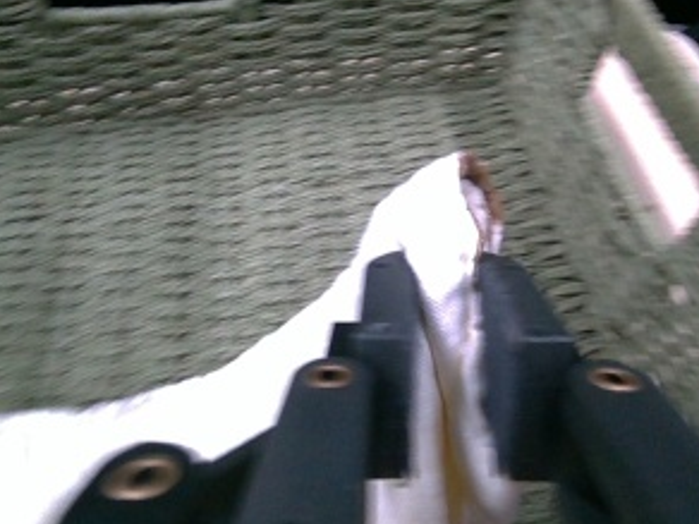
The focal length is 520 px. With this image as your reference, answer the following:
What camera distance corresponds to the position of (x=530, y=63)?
0.258 metres

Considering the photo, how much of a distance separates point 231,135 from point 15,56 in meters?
0.104

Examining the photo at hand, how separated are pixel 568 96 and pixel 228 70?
6.81 inches

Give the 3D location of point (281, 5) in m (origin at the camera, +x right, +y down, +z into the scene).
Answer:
(-0.032, -0.124, 0.252)

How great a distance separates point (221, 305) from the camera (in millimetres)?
242

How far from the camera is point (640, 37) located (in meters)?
0.167

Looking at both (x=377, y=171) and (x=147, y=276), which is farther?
(x=377, y=171)

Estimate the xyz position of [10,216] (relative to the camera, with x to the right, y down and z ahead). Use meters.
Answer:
(-0.167, -0.023, 0.271)

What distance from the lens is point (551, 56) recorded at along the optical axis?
23.3 cm

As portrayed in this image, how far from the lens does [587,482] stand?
5.9 cm

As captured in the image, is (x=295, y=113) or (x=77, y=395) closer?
(x=77, y=395)

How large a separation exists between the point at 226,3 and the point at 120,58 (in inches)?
2.46

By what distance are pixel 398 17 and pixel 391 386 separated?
241 millimetres

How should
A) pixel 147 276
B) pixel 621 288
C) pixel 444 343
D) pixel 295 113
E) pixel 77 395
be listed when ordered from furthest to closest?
pixel 295 113, pixel 147 276, pixel 77 395, pixel 621 288, pixel 444 343

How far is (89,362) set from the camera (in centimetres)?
23.0

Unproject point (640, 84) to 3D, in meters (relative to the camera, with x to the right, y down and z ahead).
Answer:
(0.099, -0.061, 0.169)

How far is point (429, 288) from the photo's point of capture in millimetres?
92

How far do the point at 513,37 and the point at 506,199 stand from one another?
90 millimetres

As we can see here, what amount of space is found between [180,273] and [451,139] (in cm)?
16.0

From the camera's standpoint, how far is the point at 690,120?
146 millimetres

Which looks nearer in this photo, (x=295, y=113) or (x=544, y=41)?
(x=544, y=41)

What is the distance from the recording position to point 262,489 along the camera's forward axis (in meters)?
0.050

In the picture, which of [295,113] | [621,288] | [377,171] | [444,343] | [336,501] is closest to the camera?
[336,501]
